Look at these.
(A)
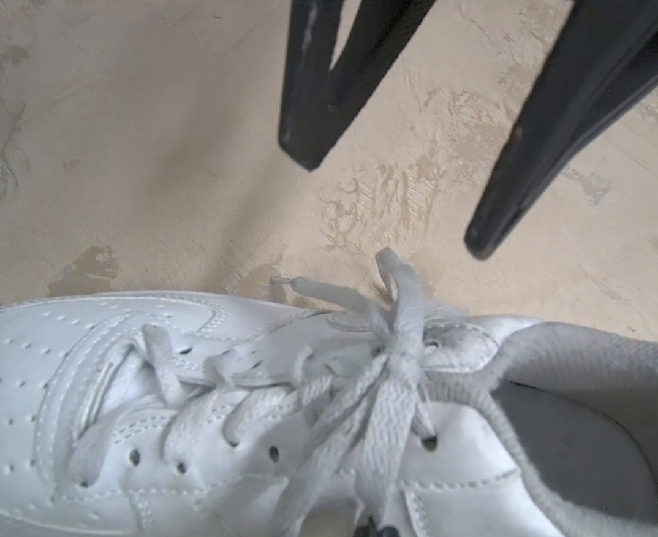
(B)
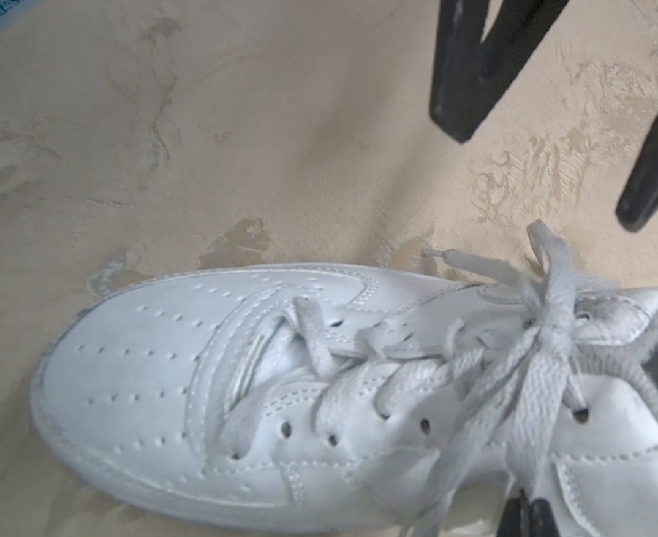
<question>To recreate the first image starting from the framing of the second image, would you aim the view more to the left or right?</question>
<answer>right</answer>
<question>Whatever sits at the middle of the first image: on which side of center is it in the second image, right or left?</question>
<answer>right</answer>
